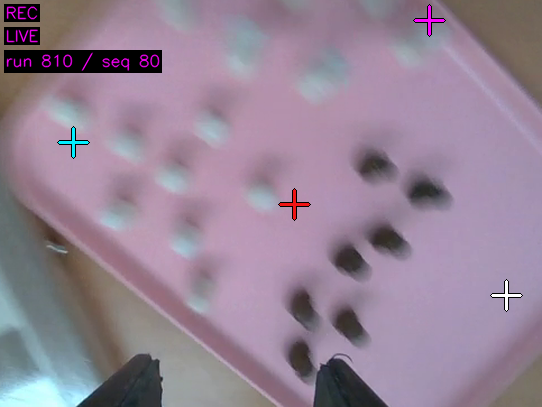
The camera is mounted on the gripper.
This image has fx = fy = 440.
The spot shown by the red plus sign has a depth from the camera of 0.253 m.
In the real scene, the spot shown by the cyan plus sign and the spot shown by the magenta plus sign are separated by 0.204 m, point to point.
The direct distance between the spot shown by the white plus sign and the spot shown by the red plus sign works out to 0.144 m.
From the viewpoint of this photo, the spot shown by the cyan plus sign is 0.232 m away.
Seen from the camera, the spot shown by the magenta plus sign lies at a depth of 0.249 m.
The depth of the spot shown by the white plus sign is 0.276 m.
